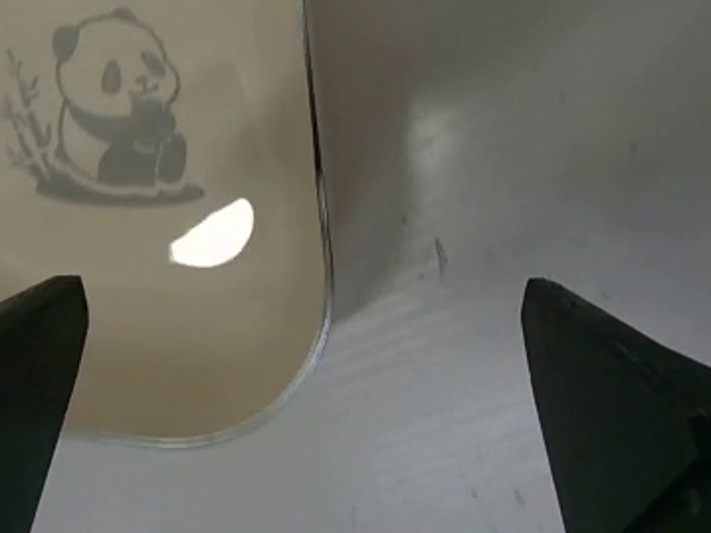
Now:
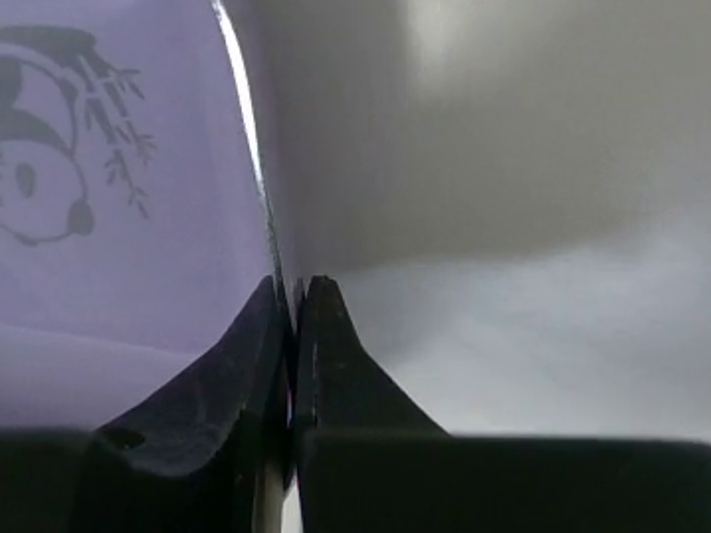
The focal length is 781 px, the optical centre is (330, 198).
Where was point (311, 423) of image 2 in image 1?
on the gripper
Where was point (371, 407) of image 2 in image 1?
on the gripper
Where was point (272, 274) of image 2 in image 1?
on the gripper
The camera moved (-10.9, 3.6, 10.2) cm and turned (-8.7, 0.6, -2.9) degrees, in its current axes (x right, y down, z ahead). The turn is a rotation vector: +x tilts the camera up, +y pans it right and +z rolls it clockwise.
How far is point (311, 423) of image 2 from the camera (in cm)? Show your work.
In image 1: it moves with the camera, so can't triangulate
Estimated depth: about 7.9 cm
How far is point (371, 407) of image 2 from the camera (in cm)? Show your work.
In image 1: it moves with the camera, so can't triangulate
Estimated depth: about 8.4 cm
